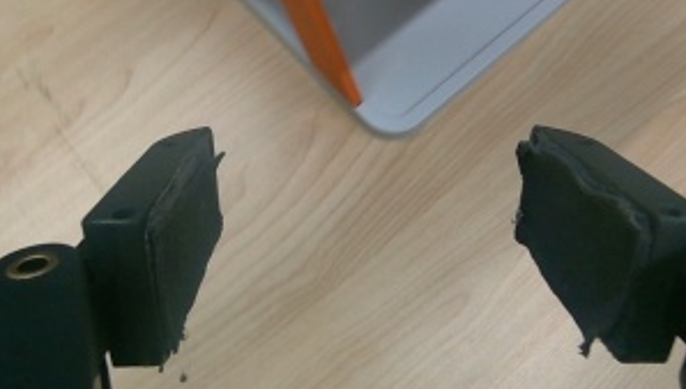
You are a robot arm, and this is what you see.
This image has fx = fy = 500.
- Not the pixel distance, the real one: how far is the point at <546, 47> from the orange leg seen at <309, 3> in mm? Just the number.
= 157
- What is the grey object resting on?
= The grey object is on a light wood-grain surface.
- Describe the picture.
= Two dark, worn gripper fingers are open above a light wood-grain surface, with the rounded corner of a grey object and an orange piece at the top.
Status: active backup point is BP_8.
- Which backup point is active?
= The active backup point is BP_8.
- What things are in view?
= Two dark gripper fingers, a grey flat object, an orange piece, a wood-grain surface.
